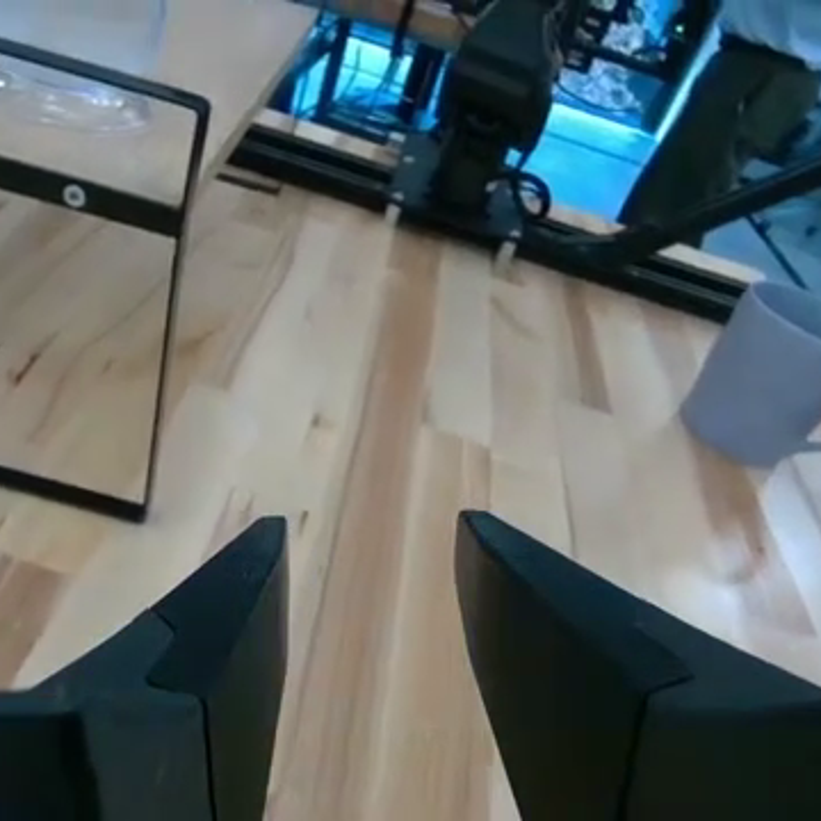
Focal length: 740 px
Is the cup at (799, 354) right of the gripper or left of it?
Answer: right
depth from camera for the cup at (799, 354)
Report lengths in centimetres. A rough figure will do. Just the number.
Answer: 44
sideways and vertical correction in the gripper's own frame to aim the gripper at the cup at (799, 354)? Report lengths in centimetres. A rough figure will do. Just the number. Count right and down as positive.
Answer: [29, 6]
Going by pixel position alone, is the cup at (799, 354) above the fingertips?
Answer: yes
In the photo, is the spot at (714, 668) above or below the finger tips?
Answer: below
